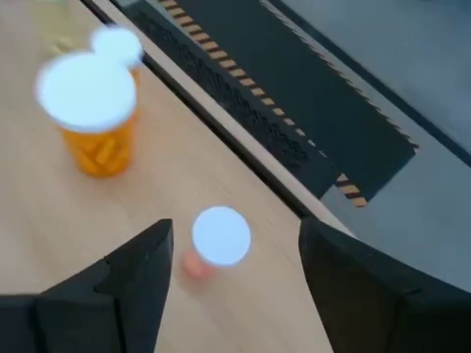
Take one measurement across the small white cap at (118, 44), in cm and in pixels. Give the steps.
Physical size ≈ 2.9 cm
Edges: (94, 33), (143, 55)
Apparent size = sqrt((143 - 94)^2 + (55 - 33)^2) = 54 px
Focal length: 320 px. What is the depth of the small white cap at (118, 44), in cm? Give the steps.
Depth = focal length * physical size / apparent size = 320 * 2.9 / 54 = 17.2 cm
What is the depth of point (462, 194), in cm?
140.1
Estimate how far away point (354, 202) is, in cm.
127.0
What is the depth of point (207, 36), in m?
1.49
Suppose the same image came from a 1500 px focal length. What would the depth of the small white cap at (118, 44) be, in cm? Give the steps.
Depth = focal length * physical size / apparent size = 1500 * 2.9 / 54 = 80.6 cm
